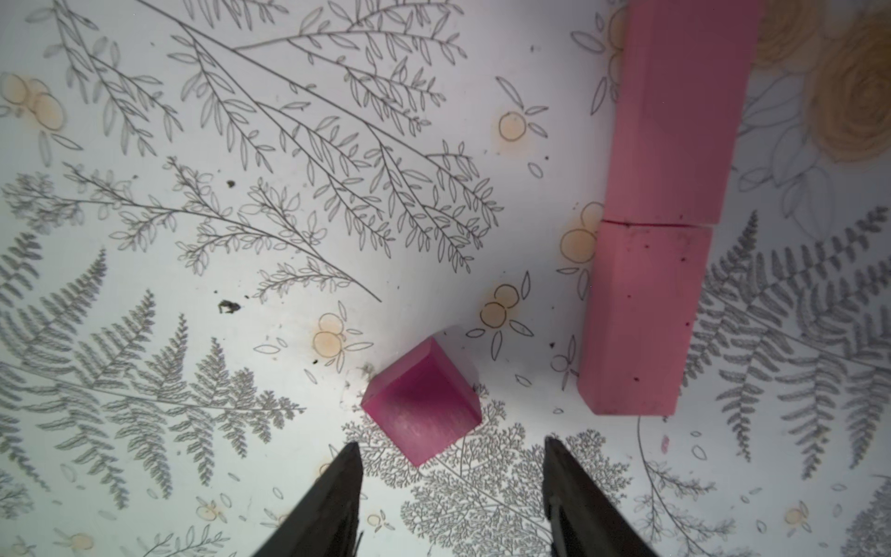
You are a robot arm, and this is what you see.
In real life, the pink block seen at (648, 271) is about 60 mm long.
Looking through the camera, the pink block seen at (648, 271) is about 97 mm away.
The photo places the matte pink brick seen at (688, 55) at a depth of 84 mm.
